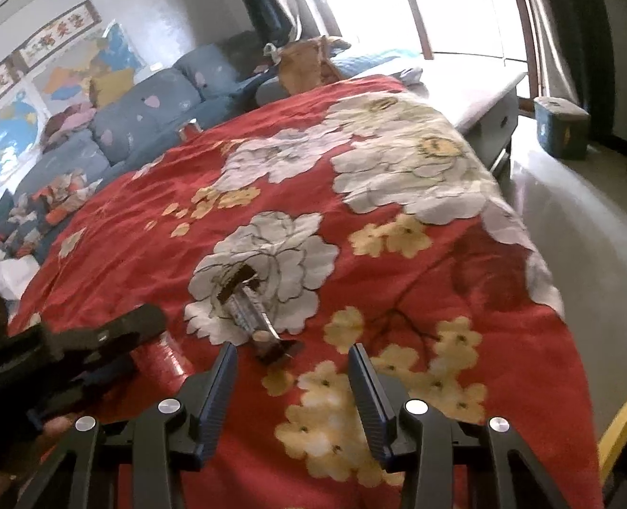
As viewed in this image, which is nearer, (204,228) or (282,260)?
(282,260)

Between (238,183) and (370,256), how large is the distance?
0.609 ft

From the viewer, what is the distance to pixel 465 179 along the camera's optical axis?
17.7 cm

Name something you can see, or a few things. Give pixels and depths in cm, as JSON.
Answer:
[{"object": "crumpled wrappers", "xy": [255, 314], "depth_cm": 15.5}]

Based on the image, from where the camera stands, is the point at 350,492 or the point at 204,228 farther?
the point at 204,228

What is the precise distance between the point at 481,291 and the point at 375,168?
128 millimetres

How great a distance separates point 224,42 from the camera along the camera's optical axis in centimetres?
218.5

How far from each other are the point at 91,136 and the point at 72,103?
0.472 meters

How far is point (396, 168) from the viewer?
0.203 meters

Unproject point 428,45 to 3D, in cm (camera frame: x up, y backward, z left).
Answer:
(153.9, -159.9, -86.0)

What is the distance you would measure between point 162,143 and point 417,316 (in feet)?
6.667

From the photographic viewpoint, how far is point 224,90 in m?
2.134

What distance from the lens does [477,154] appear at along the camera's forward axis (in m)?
0.716

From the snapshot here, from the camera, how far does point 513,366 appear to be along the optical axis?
94 mm

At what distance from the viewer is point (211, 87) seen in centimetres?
219.0

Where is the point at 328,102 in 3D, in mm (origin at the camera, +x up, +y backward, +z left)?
(227, -395, -26)

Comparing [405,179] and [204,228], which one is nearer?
[405,179]

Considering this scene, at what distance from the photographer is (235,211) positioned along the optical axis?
0.249 meters
